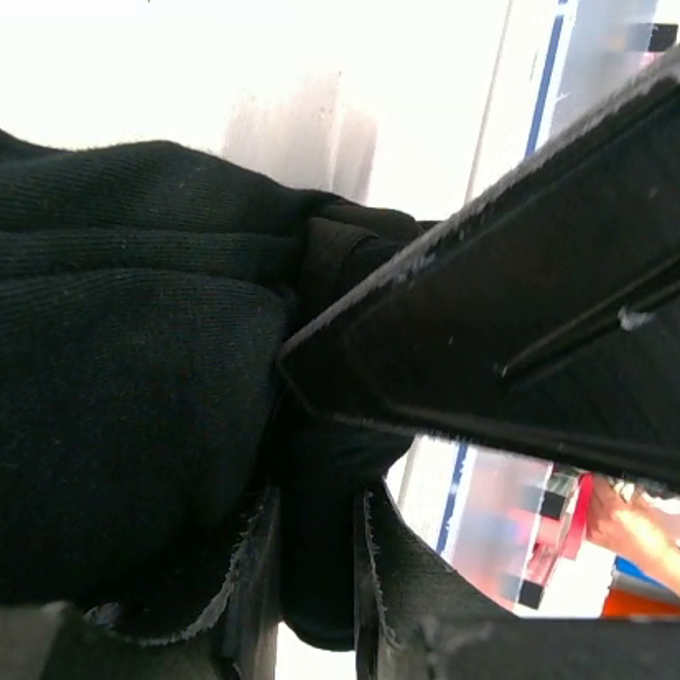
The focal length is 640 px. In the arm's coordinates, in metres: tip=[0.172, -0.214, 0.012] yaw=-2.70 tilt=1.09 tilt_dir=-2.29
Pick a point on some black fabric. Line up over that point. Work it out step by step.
Black fabric: pixel (56, 325)
Going straight down, the gripper lands at: (272, 459)
Offset right in the picture ~ -0.059 m
Offset up in the picture ~ 0.061 m
Picture right, in the arm's axes = (cos(yaw), sin(yaw)) = (cos(-2.70), sin(-2.70)) = (-0.904, -0.427)
Picture up, in the arm's axes = (-sin(yaw), cos(yaw)) = (0.427, -0.904)
Move = offset right * picture right + offset up * picture up = -0.059 * (-0.904, -0.427) + 0.061 * (0.427, -0.904) = (0.079, -0.030) m
Goal = tip + move = (0.172, -0.214) + (0.079, -0.030) = (0.251, -0.244) m
Distance to move = sqrt(0.079**2 + (-0.030)**2) = 0.085 m
Already lined up (within 0.02 m)? 0.085 >= 0.02, so no
